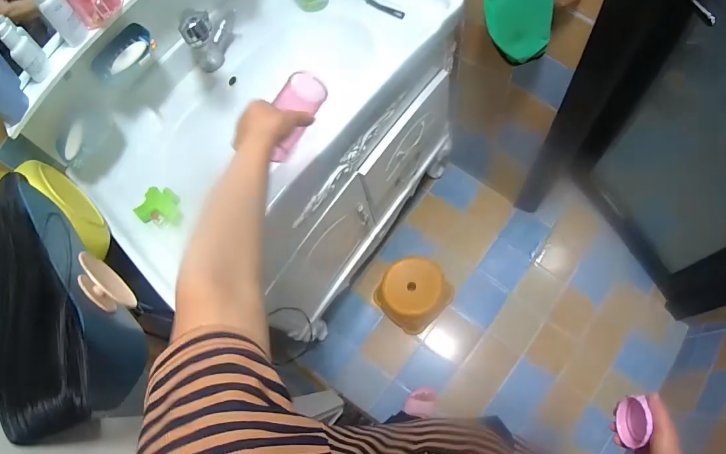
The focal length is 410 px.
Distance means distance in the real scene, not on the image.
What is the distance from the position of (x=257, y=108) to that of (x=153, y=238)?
0.361 metres

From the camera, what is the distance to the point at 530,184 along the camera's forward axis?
3.898 ft

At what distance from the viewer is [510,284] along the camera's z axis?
1.246 metres

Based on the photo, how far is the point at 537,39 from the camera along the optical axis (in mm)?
666

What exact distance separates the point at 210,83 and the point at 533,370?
48.04 inches

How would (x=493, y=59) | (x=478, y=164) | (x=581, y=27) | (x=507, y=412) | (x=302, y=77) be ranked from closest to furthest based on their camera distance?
(x=302, y=77) → (x=581, y=27) → (x=493, y=59) → (x=507, y=412) → (x=478, y=164)

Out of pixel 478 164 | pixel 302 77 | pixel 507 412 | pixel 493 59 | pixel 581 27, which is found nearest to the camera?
pixel 302 77

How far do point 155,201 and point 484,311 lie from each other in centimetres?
99.7

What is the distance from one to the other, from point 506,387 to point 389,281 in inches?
19.71

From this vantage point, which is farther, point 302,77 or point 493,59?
point 493,59

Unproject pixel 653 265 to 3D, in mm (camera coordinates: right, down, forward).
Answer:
(934, 121, 1069)

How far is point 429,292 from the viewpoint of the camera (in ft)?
3.810

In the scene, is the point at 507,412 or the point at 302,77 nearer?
the point at 302,77

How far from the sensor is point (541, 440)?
108.4 cm

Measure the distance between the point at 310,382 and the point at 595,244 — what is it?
1.021m

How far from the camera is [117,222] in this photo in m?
0.669

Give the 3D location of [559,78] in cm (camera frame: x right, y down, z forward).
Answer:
(41.3, -32.1, 75.7)

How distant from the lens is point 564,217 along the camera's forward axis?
4.150 ft

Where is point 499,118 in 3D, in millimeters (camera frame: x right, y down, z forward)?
(379, -307, 1076)

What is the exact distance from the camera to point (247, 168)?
38.8cm

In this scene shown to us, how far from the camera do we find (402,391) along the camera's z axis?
48.69 inches

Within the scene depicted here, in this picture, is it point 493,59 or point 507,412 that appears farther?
point 507,412

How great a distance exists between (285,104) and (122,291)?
0.329 m
